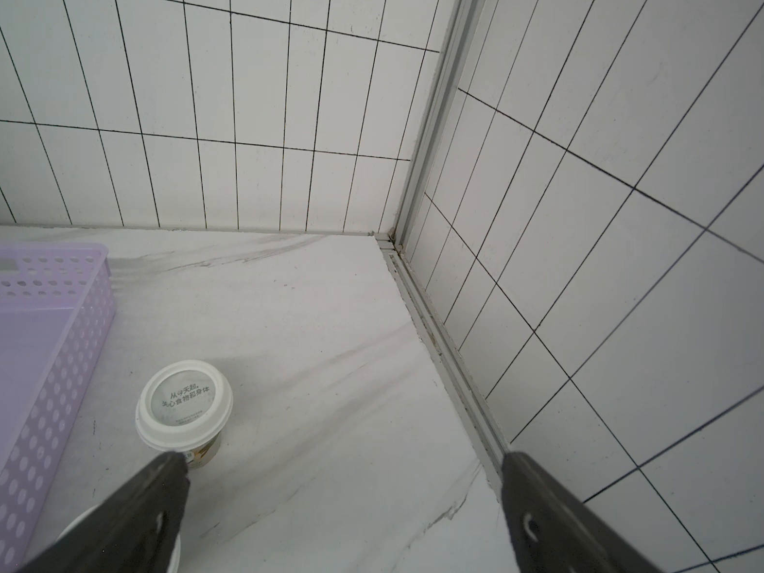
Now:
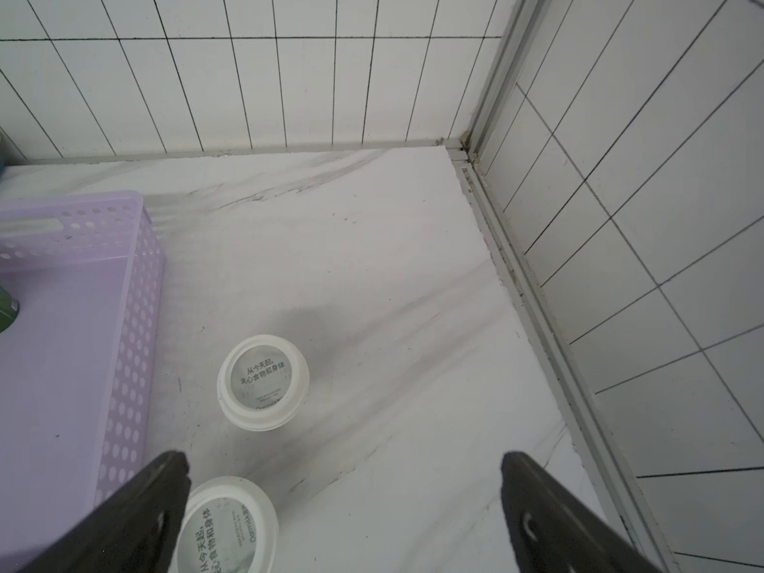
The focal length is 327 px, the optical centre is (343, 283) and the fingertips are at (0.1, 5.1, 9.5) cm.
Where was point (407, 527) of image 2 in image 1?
[326, 570]
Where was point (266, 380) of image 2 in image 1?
[188, 403]
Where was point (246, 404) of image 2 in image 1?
[164, 423]
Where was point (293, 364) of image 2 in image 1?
[217, 388]
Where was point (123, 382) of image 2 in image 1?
[41, 416]
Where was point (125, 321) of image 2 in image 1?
[61, 354]
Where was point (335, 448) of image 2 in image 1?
[255, 490]
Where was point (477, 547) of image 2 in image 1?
out of view
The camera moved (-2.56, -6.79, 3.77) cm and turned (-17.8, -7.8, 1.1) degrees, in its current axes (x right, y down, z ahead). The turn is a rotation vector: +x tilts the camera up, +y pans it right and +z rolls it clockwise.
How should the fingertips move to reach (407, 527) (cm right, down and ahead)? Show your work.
In image 1: (326, 570)
Lens distortion: small
Corrected for the turn = (326, 570) rotated by (17.8, 7.8, -1.1) degrees = (374, 425)
Disparity in y = 425 - 527 = -102 px
Pixels from centre = 425 - 283 = 142 px
Depth = (focal length * move down - pixels from centre * move ahead) / disparity = (327 * (-6.79) - 142 * 3.77) / (-102) = (-2220.33 - 535.34) / (-102) = -2755.67 / (-102) = 27.0 cm
Right of the camera: about 5.3 cm
Down from the camera: about 18.8 cm
Offset = (right, down, depth) - fingertips = (5.3, 18.8, 27.0) - (0.1, 5.1, 9.5) = (5.2, 13.7, 17.5) cm
Between the fingers? no
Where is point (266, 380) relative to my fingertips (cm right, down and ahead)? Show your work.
In image 1: (188, 403)
Lens distortion: small
Corrected for the turn = (188, 403) rotated by (17.8, 7.8, -1.1) degrees = (248, 295)
Disparity in y = 295 - 380 = -85 px
Pixels from centre = 295 - 283 = 12 px
Depth = (focal length * move down - pixels from centre * move ahead) / disparity = (327 * (-6.79) - 12 * 3.77) / (-85) = (-2220.33 - 45.24) / (-85) = -2265.57 / (-85) = 26.7 cm
Right of the camera: about -6.4 cm
Down from the camera: about 7.4 cm
Offset = (right, down, depth) - fingertips = (-6.4, 7.4, 26.7) - (0.1, 5.1, 9.5) = (-6.5, 2.3, 17.2) cm
Between the fingers? no
